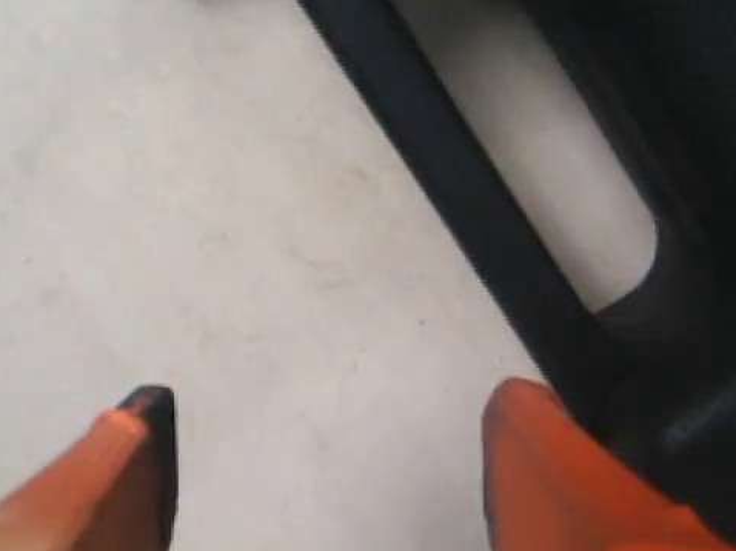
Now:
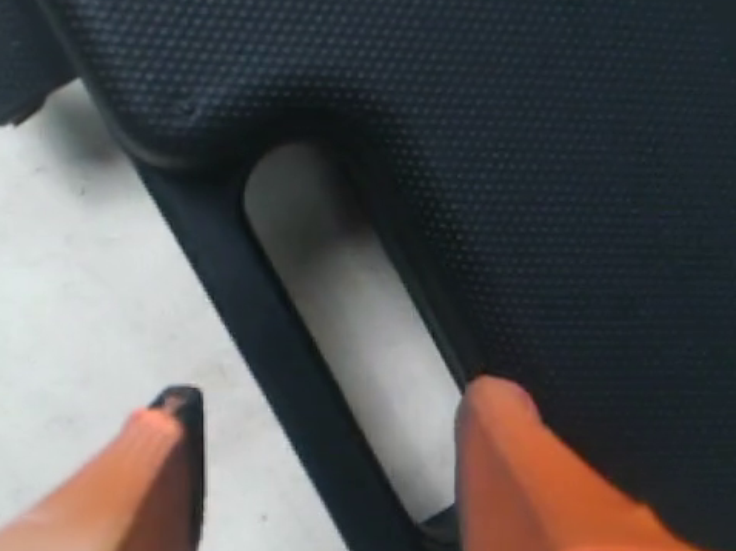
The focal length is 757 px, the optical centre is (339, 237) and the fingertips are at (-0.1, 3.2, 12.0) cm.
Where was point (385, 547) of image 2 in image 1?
[558, 327]
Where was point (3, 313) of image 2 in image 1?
[143, 133]
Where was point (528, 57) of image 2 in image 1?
out of view
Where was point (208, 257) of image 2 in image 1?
[344, 31]
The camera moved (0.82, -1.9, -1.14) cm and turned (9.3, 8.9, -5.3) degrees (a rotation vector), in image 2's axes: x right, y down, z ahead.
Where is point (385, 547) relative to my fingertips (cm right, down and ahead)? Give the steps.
Match in image 1: (558, 327)
Lens distortion: small
Without the rotation = (558, 327) rotated by (-9.3, -8.9, 5.3) degrees = (425, 465)
Parallax in y = 465 − 547 = -82 px
Pixels from centre = 465 − 237 = 228 px
Depth = (focal length × move down − pixels from centre × move ahead) ÷ parallax = (757 × (-1.9) − 228 × (-1.14)) ÷ (-82) = (-1438.3 − (-259.92)) ÷ (-82) = -1178.38 ÷ (-82) = 14.4 cm
Right of the camera = (x − centre x) × depth ÷ focal length = (385 − 339) × 14.4 ÷ 757 = 0.9 cm
Down from the camera = (y − centre y) × depth ÷ focal length = (547 − 237) × 14.4 ÷ 757 = 5.9 cm
Offset = (right, down, depth) − fingertips = (0.9, 5.9, 14.4) − (-0.1, 3.2, 12.0) = (1.0, 2.7, 2.4) cm
Between the fingers? no
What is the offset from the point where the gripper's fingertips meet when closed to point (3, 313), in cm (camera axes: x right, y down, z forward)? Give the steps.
Match in image 1: (143, 133)
Lens distortion: small
Without the rotation = (143, 133) rotated by (-9.3, -8.9, 5.3) degrees = (20, 230)
Parallax in y = 230 − 313 = -83 px
Pixels from centre = 230 − 237 = -7 px
Depth = (focal length × move down − pixels from centre × move ahead) ÷ parallax = (757 × (-1.9) − (-7) × (-1.14)) ÷ (-83) = (-1438.3 − 7.98) ÷ (-83) = -1446.28 ÷ (-83) = 17.4 cm
Right of the camera = (x − centre x) × depth ÷ focal length = (3 − 339) × 17.4 ÷ 757 = -7.7 cm
Down from the camera = (y − centre y) × depth ÷ focal length = (313 − 237) × 17.4 ÷ 757 = 1.7 cm
Offset = (right, down, depth) − fingertips = (-7.7, 1.7, 17.4) − (-0.1, 3.2, 12.0) = (-7.6, -1.5, 5.4) cm
Between the fingers? no
